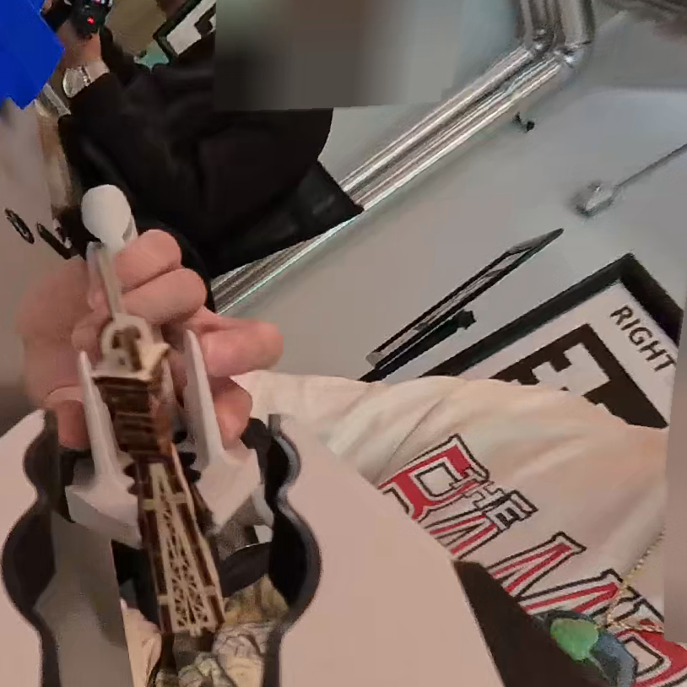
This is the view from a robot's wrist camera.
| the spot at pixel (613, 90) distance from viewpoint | 163 in |
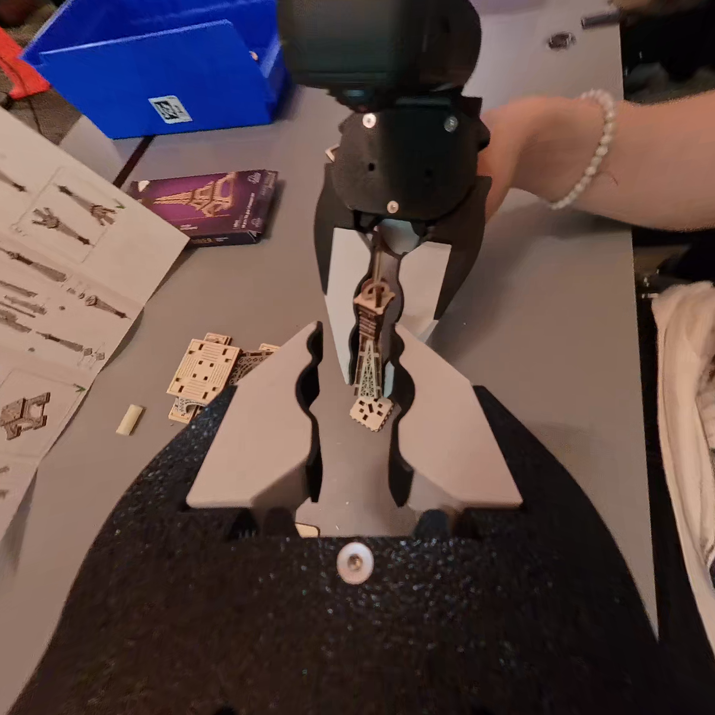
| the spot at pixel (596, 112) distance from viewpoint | 7 in |
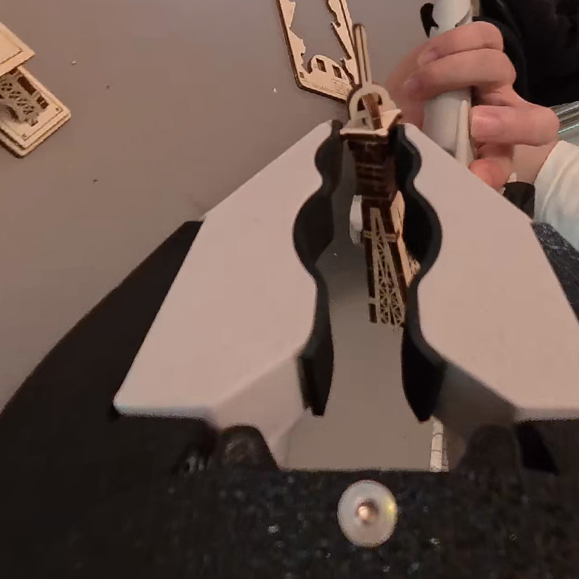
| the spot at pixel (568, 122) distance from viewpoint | 131 in |
